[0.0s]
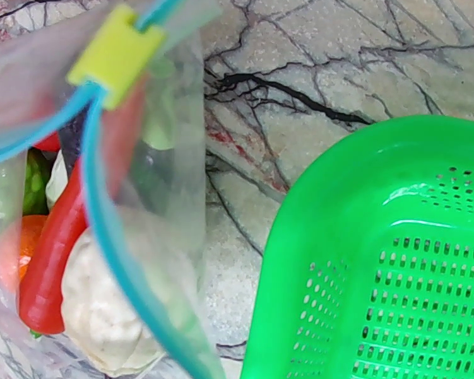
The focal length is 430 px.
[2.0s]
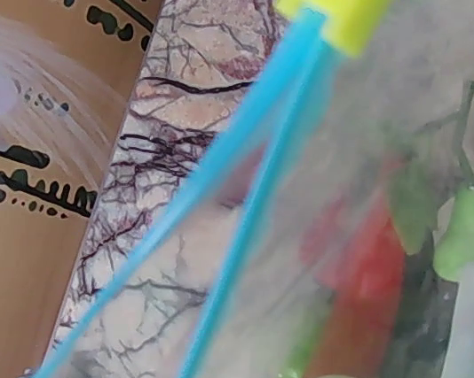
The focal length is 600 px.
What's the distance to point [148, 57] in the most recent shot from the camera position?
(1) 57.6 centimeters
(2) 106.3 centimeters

(1)

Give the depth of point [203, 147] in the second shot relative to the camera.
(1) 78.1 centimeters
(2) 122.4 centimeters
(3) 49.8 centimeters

(3)

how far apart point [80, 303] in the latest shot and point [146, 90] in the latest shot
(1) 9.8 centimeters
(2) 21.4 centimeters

(2)

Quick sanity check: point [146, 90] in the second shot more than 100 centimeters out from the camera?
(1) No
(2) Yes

(1)

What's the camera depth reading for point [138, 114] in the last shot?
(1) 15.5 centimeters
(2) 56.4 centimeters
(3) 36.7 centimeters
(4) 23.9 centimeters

(2)

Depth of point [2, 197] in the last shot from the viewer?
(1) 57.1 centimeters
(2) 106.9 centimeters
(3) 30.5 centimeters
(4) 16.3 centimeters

(1)

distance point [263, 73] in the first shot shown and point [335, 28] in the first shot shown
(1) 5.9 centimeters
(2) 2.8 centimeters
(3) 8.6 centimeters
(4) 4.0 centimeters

(1)

